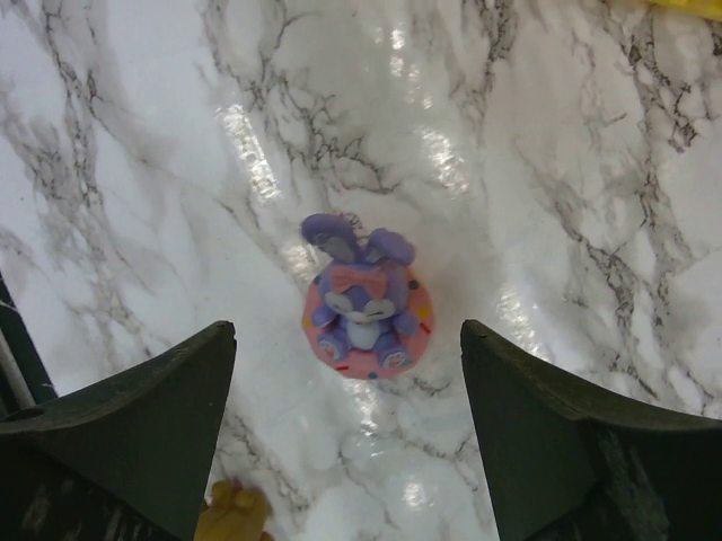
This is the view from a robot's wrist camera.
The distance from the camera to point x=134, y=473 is eight centimetres.
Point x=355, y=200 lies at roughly twenty-two centimetres from the camera.
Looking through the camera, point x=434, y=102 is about twenty-one centimetres away.
